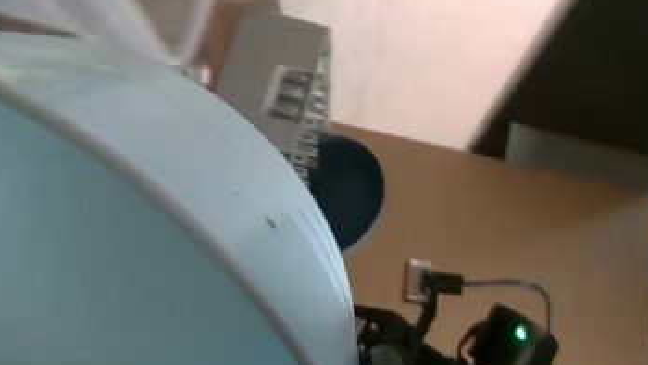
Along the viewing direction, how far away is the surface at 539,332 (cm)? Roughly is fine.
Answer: 57 cm
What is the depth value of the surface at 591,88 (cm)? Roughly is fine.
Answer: 98 cm
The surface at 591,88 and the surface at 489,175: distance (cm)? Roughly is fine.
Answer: 29 cm
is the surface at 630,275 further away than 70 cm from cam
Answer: yes
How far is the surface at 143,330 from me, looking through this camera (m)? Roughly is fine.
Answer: 0.13 m
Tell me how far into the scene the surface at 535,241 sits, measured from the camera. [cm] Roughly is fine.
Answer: 118 cm
